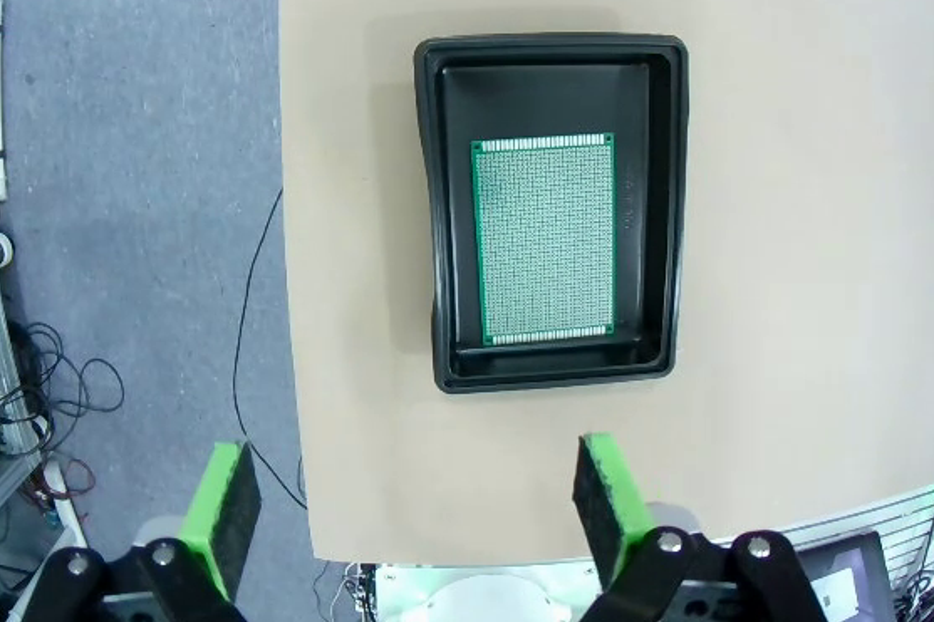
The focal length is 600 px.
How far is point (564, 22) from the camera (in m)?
0.30
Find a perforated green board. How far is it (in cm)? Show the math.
Position in the image: (544, 188)
Endpoints: (476, 243), (612, 235)
Size in the image = √((612 − 476)² + (243 − 235)²) = 136 px
Physical size ≈ 7.8 cm
Depth = focal length × physical size / size in the image = 600 × 7.8 / 136 = 34.4 cm
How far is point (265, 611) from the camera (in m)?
1.59
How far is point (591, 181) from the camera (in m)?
0.32
